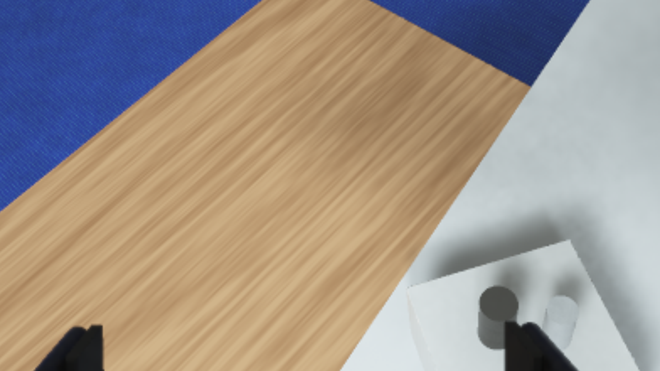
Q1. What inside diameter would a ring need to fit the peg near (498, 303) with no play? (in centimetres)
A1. approx. 1.7 cm

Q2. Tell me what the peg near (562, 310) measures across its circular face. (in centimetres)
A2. approx. 1.4 cm

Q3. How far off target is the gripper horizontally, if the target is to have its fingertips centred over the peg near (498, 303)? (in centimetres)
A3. approx. 11.1 cm

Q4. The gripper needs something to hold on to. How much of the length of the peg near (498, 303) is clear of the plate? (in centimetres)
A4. approx. 3.2 cm

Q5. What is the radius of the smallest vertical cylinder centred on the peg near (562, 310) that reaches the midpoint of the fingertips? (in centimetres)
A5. approx. 12.4 cm

